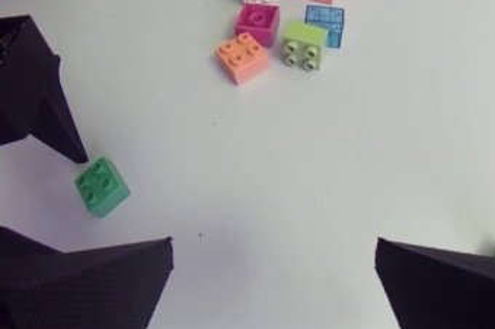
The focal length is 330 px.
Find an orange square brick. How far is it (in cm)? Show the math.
Location: (240, 54)
Edges: (225, 68), (260, 47)
Size in the image = sqrt((260 - 225)^2 + (68 - 47)^2) = 41 px
Physical size: about 3.2 cm
Distance from the camera = focal length * physical size / size in the image = 330 * 3.2 / 41 = 25.8 cm
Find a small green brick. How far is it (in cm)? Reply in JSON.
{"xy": [102, 187], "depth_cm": 21.1}
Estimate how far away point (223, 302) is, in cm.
20.0
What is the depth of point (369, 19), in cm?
28.3
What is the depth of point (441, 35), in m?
0.274
